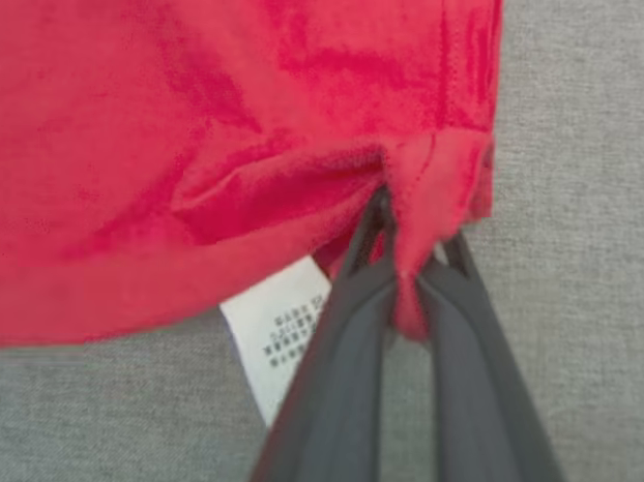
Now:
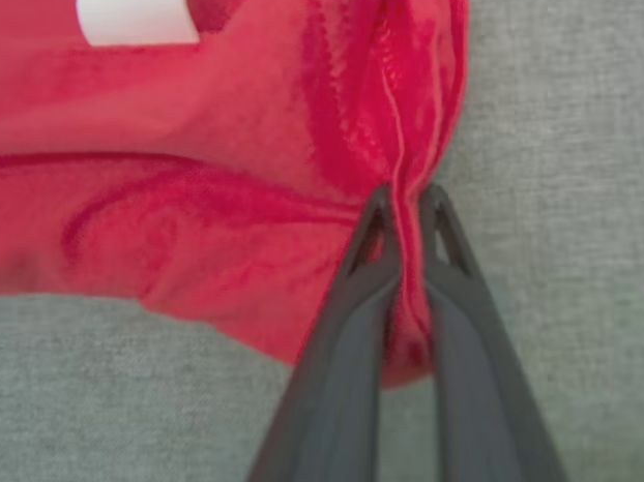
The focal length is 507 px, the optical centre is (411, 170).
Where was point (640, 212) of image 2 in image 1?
[611, 340]
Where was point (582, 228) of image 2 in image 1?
[568, 346]
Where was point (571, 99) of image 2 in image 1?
[571, 246]
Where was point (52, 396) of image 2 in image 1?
[117, 430]
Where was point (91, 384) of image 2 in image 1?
[156, 423]
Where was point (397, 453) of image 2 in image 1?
out of view
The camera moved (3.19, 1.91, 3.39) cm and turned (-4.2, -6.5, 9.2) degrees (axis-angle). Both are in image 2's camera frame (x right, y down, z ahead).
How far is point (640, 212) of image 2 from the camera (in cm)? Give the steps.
Match in image 1: (611, 340)
Lens distortion: small
Without the rotation = (611, 340) rotated by (4.2, 6.5, -9.2) degrees = (699, 268)
Disparity in x = 699 − 640 = 59 px
Pixels from centre = 699 − 411 = 288 px
Depth = (focal length × move right − pixels from centre × move ahead) ÷ disparity = (507 × 3.19 − 288 × 3.39) ÷ 59 = (1617.33 − 976.32) ÷ 59 = 641.01 ÷ 59 = 10.9 cm
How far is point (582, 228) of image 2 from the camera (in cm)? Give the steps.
Match in image 1: (568, 346)
Lens distortion: small
Without the rotation = (568, 346) rotated by (4.2, 6.5, -9.2) degrees = (654, 280)
Disparity in x = 654 − 582 = 72 px
Pixels from centre = 654 − 411 = 243 px
Depth = (focal length × move right − pixels from centre × move ahead) ÷ disparity = (507 × 3.19 − 243 × 3.39) ÷ 72 = (1617.33 − 823.77) ÷ 72 = 793.56 ÷ 72 = 11.0 cm
